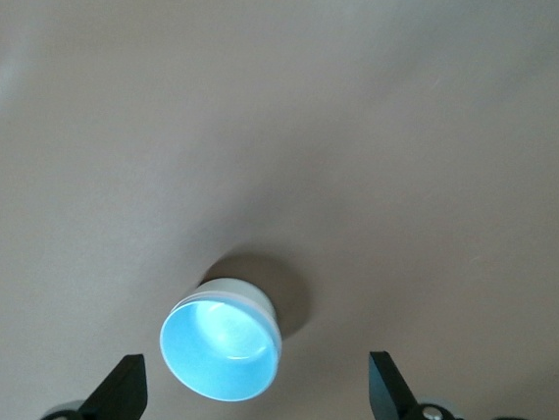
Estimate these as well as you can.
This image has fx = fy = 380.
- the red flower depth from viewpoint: not in the image
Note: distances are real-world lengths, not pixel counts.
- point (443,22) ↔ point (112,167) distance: 12.4 inches
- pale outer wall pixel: (247,292)
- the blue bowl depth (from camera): 15.7 inches
